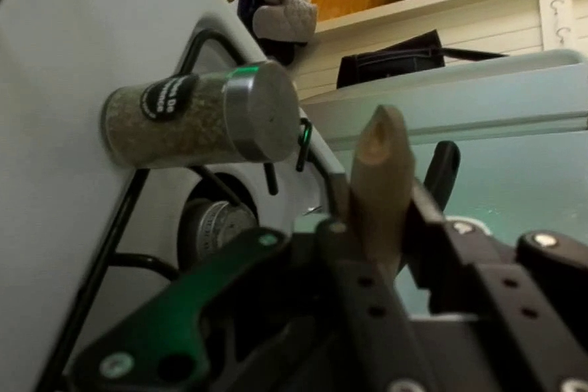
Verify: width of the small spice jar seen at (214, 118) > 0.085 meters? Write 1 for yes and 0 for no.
0
